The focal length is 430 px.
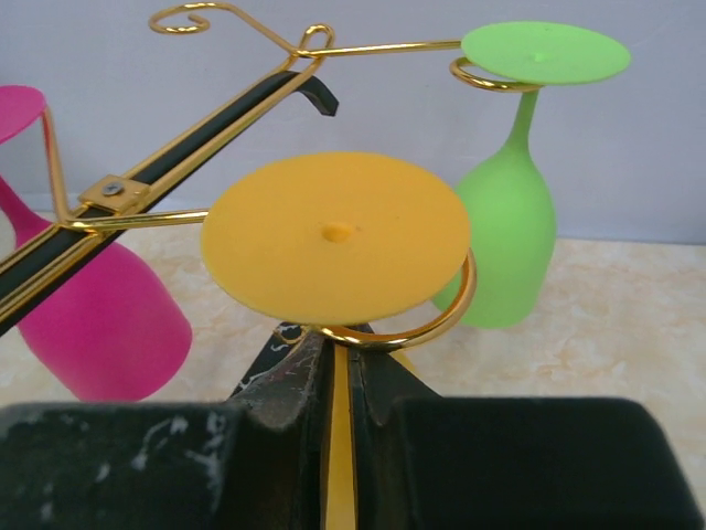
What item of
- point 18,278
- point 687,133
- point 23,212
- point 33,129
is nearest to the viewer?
point 18,278

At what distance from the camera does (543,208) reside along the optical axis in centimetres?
24.9

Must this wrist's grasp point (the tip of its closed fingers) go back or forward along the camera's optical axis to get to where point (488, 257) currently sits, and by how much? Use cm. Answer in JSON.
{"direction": "forward", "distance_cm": 10.7}

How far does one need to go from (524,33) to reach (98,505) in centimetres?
25.4

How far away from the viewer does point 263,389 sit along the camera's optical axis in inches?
3.47

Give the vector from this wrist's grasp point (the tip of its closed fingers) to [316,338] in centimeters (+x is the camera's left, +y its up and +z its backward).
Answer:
(0.7, 0.1, 2.8)

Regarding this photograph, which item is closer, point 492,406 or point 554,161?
point 492,406

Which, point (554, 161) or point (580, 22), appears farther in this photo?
point (554, 161)

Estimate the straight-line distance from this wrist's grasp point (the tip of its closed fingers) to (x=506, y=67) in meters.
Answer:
0.14

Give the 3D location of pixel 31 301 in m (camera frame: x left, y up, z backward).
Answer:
(0.101, -0.010, -0.134)

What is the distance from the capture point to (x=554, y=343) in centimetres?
40.9

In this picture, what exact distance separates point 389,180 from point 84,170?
2.044 feet

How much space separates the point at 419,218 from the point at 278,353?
316 mm

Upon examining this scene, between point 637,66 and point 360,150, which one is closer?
point 637,66

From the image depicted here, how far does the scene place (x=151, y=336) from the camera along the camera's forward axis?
0.843ft

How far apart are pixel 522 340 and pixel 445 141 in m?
0.22

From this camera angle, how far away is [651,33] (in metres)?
0.36

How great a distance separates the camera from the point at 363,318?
10.0 cm

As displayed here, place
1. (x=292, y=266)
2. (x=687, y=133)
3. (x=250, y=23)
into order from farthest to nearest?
1. (x=687, y=133)
2. (x=250, y=23)
3. (x=292, y=266)

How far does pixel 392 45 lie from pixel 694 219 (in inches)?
17.54

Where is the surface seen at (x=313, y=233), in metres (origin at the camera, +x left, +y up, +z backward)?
(0.011, 0.009, -0.117)

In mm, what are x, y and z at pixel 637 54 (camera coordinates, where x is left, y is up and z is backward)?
(-250, 188, -376)

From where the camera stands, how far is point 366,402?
0.08 metres

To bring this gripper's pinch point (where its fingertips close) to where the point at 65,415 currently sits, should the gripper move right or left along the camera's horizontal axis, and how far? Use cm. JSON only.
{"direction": "left", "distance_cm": 1.9}

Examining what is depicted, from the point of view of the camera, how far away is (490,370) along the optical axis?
39.6cm

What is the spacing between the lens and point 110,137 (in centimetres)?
55.3

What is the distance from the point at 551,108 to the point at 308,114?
251 millimetres
